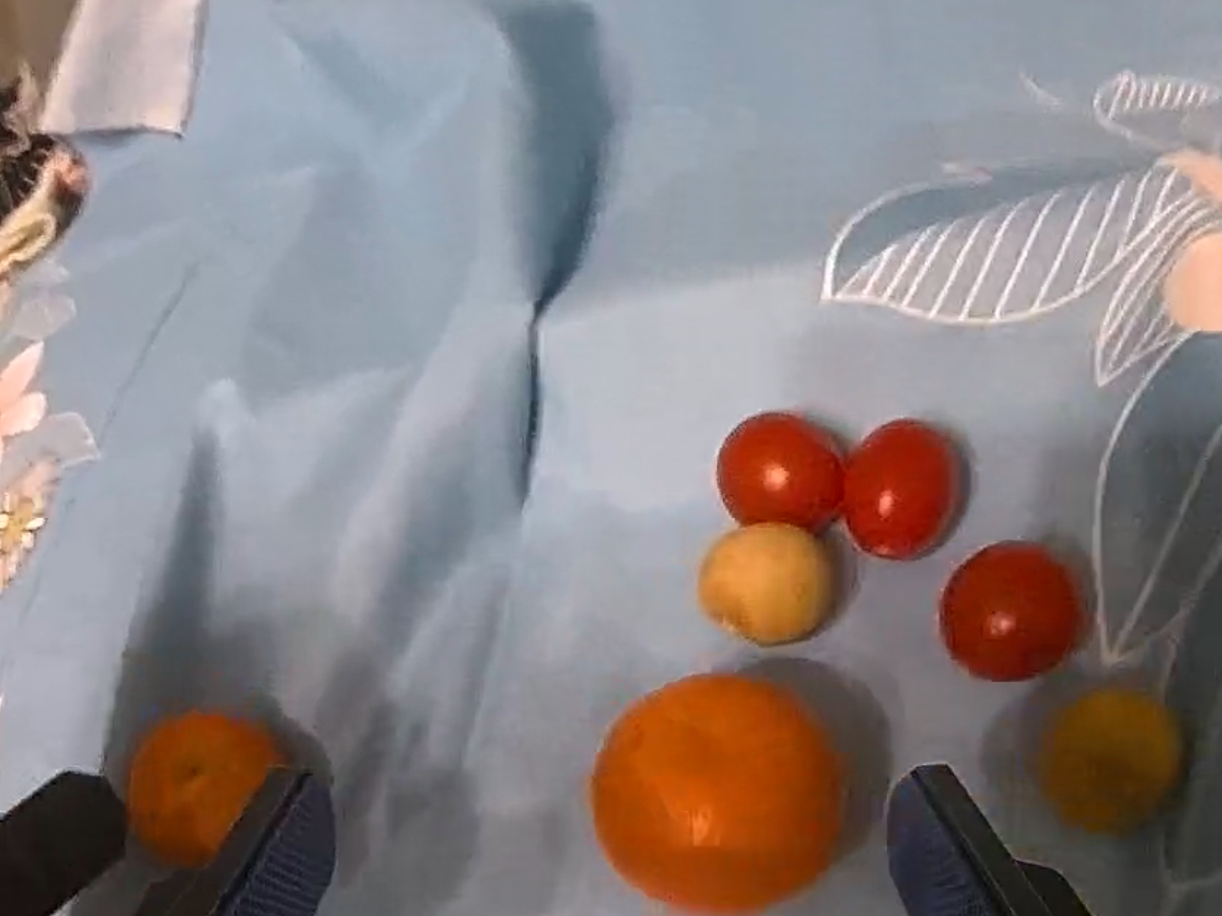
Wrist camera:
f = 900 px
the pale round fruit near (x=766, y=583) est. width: 2.9 cm
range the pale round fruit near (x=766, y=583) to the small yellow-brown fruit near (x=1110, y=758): 7.5 cm
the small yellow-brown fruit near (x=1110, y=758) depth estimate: 13.5 cm
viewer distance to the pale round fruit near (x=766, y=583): 17.8 cm
